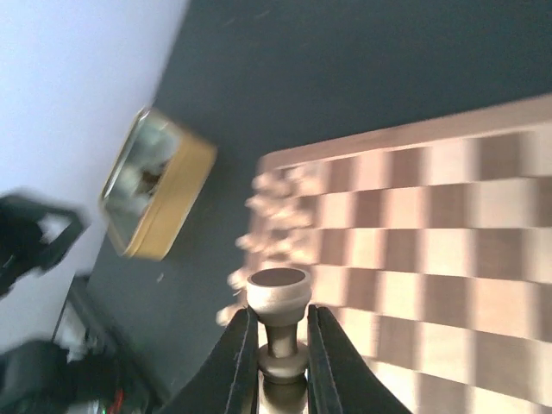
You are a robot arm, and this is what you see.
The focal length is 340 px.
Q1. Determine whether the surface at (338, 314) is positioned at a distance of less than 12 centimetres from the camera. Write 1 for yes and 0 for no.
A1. 0

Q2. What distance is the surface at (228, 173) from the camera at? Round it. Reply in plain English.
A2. Estimated at 44 centimetres.

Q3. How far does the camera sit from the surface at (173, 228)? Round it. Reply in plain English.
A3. About 47 centimetres.

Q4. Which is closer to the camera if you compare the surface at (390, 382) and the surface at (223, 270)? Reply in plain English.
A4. Closer: the surface at (390, 382)

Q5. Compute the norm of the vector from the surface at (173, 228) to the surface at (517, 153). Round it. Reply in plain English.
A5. 40 centimetres

